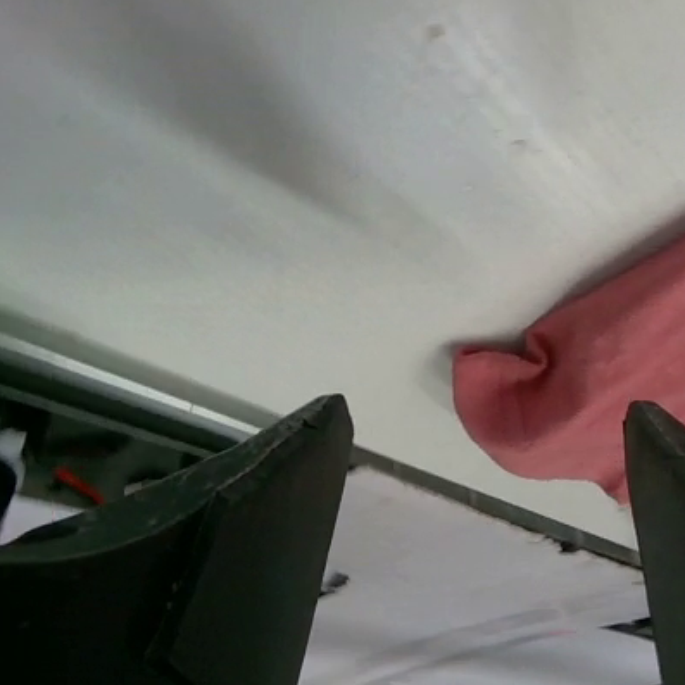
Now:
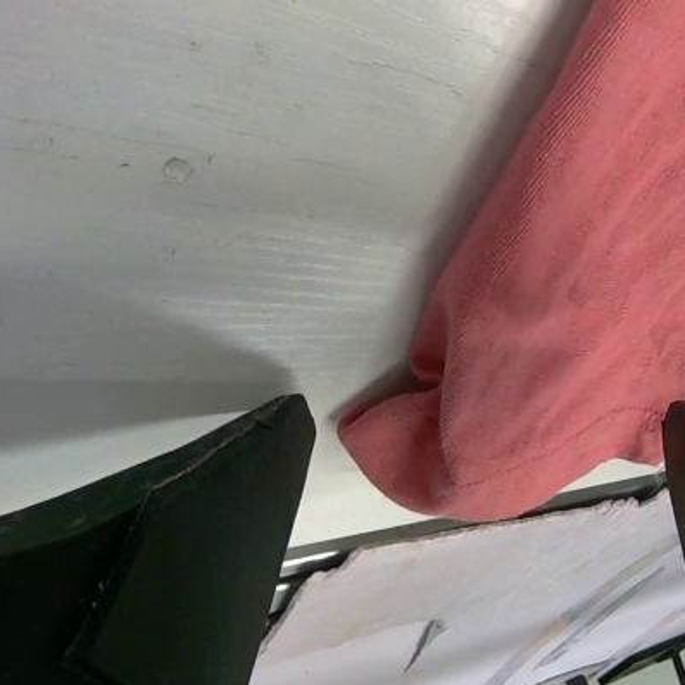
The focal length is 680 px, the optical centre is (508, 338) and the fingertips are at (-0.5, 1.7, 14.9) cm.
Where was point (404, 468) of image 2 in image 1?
[482, 407]
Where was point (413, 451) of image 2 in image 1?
[494, 398]
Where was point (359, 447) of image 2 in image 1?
[462, 376]
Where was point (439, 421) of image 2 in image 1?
[531, 389]
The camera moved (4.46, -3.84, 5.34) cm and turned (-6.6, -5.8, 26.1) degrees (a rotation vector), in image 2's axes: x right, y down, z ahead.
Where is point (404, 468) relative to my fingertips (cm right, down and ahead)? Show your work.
In image 1: (482, 407)
Lens distortion: small
Without the rotation = (482, 407) rotated by (6.6, 5.8, -26.1) degrees = (564, 320)
Disparity in x = 564 - 404 = 160 px
Pixels from centre = 564 - 508 = 56 px
Depth = (focal length * move right - pixels from centre * move ahead) / disparity = (680 * 4.46 - 56 * 5.34) / 160 = (3032.8 - 299.04) / 160 = 2733.76 / 160 = 17.1 cm
Right of the camera = (x - centre x) * depth / focal length = (404 - 508) * 17.1 / 680 = -2.6 cm
Down from the camera = (y - centre y) * depth / focal length = (468 - 338) * 17.1 / 680 = 3.3 cm
Offset = (right, down, depth) - fingertips = (-2.6, 3.3, 17.1) - (-0.5, 1.7, 14.9) = (-2.1, 1.6, 2.2) cm
Would closing now pinch that exact spot? no
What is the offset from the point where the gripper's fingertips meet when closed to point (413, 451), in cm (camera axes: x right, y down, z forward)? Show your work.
In image 1: (494, 398)
Lens distortion: small
Without the rotation = (494, 398) rotated by (6.6, 5.8, -26.1) degrees = (571, 307)
Disparity in x = 571 - 413 = 158 px
Pixels from centre = 571 - 508 = 63 px
Depth = (focal length * move right - pixels from centre * move ahead) / disparity = (680 * 4.46 - 63 * 5.34) / 158 = (3032.8 - 336.42) / 158 = 2696.38 / 158 = 17.1 cm
Right of the camera = (x - centre x) * depth / focal length = (413 - 508) * 17.1 / 680 = -2.4 cm
Down from the camera = (y - centre y) * depth / focal length = (451 - 338) * 17.1 / 680 = 2.8 cm
Offset = (right, down, depth) - fingertips = (-2.4, 2.8, 17.1) - (-0.5, 1.7, 14.9) = (-1.9, 1.1, 2.2) cm
Would closing now pinch that exact spot? no
